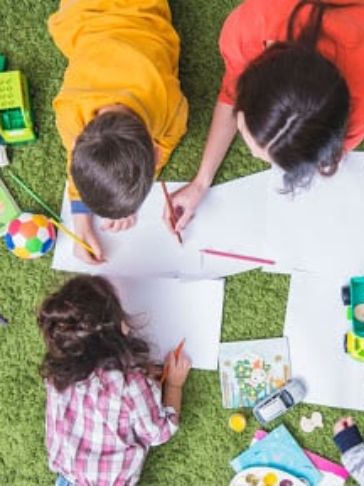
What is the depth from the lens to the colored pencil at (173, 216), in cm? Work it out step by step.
Edges: (161, 180), (179, 243)
Physical size parallel to the image plane ≈ 12.7 cm
Size in the image = √((179 - 161)² + (243 - 180)²) = 66 px
Focal length ≈ 680 px
Depth = focal length × physical size / size in the image = 680 × 12.7 / 66 = 130.8 cm
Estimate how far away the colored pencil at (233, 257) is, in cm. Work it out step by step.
Edges: (200, 250), (276, 263)
Physical size parallel to the image plane ≈ 15.4 cm
Size in the image = √((276 - 200)² + (263 - 250)²) = 77 px
Depth = focal length × physical size / size in the image = 680 × 15.4 / 77 = 136.0 cm
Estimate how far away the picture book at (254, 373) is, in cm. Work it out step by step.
Edges: (218, 373), (291, 373)
Physical size parallel to the image plane ≈ 14.6 cm
Size in the image = 291 - 218 = 73 px
Depth = focal length × physical size / size in the image = 680 × 14.6 / 73 = 136.0 cm
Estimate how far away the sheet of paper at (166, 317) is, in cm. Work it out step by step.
Edges: (109, 281), (224, 281)
Physical size parallel to the image plane ≈ 23.1 cm
Size in the image = 224 - 109 = 115 px
Depth = focal length × physical size / size in the image = 680 × 23.1 / 115 = 136.6 cm
